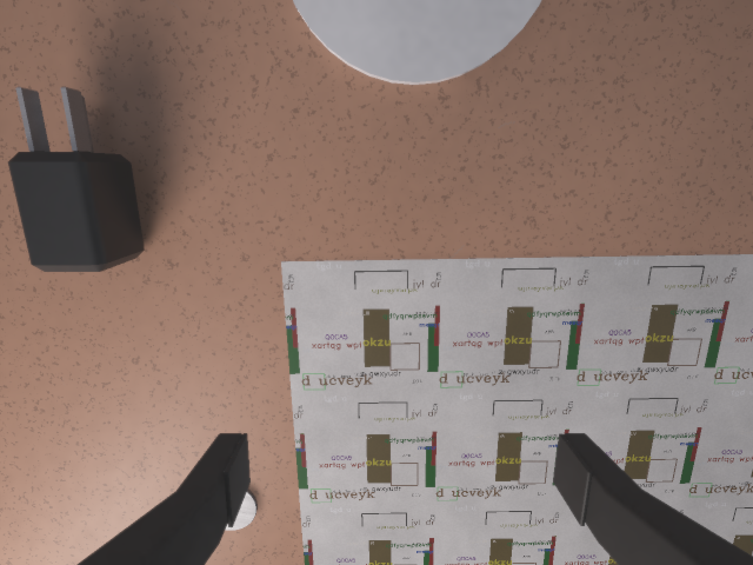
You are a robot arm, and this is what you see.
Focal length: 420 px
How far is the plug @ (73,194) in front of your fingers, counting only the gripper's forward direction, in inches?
The plug @ (73,194): 1.2 in.
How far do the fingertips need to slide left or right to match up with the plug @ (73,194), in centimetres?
My estimate is 9.5 cm to the left.
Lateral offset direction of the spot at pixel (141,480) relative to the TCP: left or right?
I'd say left.
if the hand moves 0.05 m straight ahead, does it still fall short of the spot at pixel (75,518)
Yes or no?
Yes.
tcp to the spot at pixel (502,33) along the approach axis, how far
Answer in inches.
1.9 in forward.
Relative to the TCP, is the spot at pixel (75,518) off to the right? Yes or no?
No.
